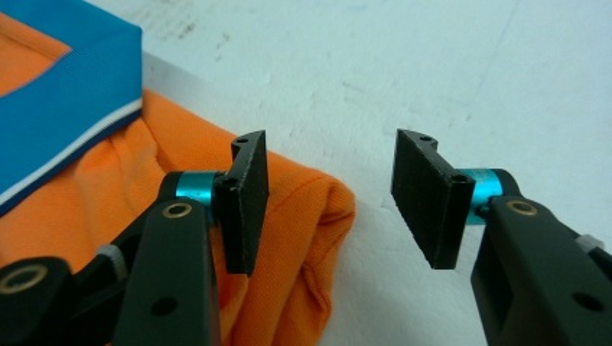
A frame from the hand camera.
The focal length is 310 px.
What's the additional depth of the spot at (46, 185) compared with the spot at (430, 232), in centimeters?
7.9 cm
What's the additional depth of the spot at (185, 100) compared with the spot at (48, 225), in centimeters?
3.3 cm
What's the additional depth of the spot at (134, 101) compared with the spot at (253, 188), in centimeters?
8.1 cm
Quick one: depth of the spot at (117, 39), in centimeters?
18.7 cm
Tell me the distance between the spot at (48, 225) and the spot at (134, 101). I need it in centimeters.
7.4 cm
